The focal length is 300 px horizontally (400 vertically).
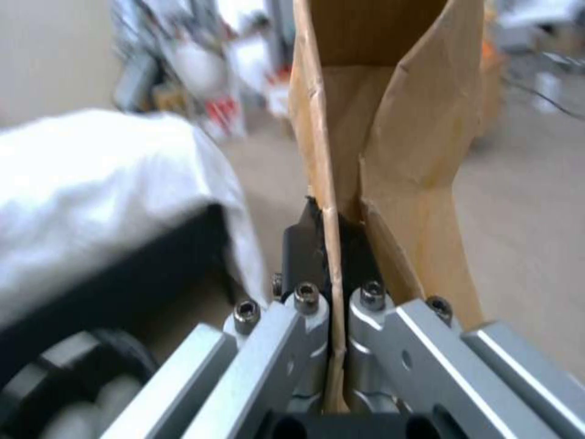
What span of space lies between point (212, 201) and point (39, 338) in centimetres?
47.4

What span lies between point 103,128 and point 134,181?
169 mm

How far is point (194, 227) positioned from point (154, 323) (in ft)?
0.870

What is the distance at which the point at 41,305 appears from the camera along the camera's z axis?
2.186ft

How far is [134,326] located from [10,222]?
358 millimetres

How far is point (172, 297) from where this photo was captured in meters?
0.908

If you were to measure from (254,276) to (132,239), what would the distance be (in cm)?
39.2

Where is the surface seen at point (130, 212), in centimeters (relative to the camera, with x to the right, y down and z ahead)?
(-41.9, -1.6, 76.1)

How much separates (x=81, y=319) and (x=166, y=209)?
292mm

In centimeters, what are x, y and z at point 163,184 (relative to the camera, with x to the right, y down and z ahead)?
(-35.6, -7.5, 80.9)

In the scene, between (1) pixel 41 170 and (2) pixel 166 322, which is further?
(2) pixel 166 322

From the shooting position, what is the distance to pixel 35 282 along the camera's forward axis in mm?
656

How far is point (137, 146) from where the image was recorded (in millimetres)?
814

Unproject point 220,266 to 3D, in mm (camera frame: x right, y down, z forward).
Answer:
(-246, 115, 1001)

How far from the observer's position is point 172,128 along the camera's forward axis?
0.873 metres

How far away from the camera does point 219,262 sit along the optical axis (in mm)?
991

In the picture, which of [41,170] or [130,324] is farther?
[130,324]

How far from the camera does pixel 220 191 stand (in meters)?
0.892

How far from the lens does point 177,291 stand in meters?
0.912

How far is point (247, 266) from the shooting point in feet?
3.283
